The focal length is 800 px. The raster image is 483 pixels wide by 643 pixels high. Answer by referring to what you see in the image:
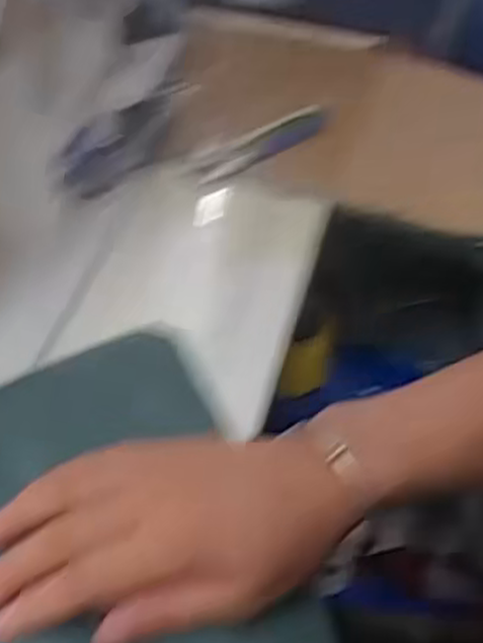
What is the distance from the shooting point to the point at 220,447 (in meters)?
0.362

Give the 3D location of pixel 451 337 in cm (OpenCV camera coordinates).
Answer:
(17.6, 1.5, 68.9)

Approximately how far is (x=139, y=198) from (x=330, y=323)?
8.74 inches

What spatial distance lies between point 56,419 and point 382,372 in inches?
14.66

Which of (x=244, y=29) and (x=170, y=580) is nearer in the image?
(x=170, y=580)

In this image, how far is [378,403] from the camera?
0.371m

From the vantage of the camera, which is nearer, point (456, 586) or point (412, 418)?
point (412, 418)

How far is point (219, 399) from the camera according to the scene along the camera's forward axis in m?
0.421

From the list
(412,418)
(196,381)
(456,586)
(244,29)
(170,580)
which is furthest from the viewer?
(456,586)

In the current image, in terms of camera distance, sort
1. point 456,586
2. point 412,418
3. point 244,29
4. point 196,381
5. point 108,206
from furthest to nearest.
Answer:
point 456,586, point 244,29, point 108,206, point 196,381, point 412,418

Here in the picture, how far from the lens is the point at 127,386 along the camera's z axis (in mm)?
413

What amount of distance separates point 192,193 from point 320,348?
0.210 metres

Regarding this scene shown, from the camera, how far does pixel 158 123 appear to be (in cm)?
55.7

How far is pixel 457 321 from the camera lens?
2.248 feet

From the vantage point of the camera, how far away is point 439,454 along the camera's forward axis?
1.205ft

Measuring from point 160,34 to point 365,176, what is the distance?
0.188 metres

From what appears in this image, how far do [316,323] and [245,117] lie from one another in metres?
0.179

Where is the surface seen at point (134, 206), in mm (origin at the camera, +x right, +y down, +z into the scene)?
(-70, -74, 521)

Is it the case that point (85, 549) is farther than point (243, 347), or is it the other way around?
point (243, 347)

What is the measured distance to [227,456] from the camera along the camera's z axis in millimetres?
354

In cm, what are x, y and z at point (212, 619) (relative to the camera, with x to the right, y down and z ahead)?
(-1.2, 12.2, 32.0)

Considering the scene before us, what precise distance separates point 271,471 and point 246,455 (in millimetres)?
19

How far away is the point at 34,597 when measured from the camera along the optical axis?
312 millimetres
